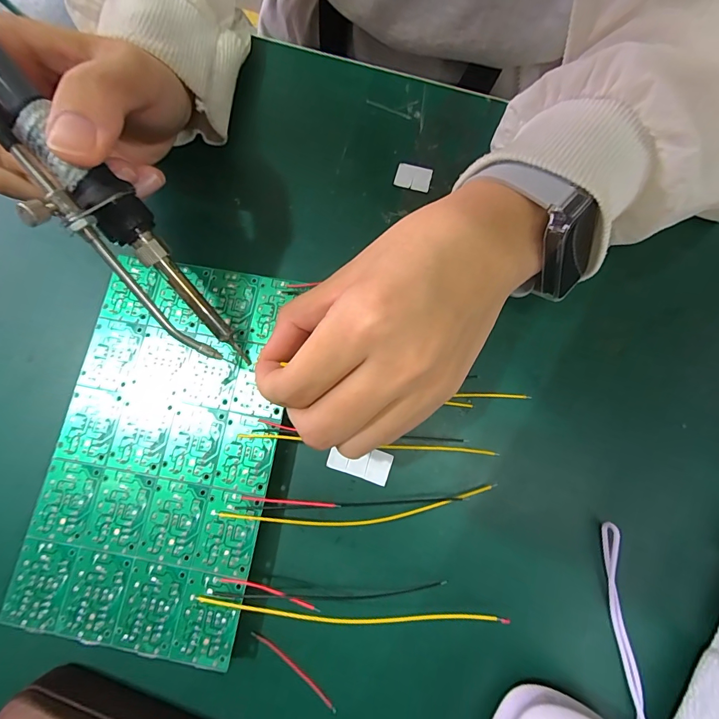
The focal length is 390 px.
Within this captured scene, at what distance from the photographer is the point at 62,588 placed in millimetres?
171

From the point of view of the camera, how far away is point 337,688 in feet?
0.562

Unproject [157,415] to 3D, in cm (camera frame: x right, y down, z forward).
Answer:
(-9.7, 2.7, 18.7)

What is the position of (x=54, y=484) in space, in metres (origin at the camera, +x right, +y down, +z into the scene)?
(-0.141, 0.058, 0.181)

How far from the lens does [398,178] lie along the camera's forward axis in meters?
0.224

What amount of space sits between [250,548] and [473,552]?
102 millimetres

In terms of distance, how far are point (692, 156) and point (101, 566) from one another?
0.306 m

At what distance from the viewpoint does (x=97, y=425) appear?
18.7 centimetres

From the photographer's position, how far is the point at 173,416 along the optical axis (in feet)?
0.613

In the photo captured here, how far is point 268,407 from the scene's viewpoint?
0.187m

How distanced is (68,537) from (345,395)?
0.483 ft

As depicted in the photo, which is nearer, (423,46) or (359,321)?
(359,321)

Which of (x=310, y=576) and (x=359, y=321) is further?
(x=310, y=576)

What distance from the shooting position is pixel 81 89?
0.437 feet

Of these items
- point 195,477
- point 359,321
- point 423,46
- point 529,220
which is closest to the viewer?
point 359,321

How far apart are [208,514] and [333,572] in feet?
0.210

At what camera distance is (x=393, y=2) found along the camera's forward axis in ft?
0.783

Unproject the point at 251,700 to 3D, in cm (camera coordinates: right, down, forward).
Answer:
(-4.8, 15.1, 17.3)

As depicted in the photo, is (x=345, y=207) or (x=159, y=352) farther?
(x=345, y=207)

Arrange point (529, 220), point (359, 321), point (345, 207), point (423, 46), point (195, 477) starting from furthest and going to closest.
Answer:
point (423, 46), point (345, 207), point (195, 477), point (529, 220), point (359, 321)

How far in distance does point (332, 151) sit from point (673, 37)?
0.543ft

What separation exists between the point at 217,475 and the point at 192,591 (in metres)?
0.049

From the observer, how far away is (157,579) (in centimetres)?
17.1
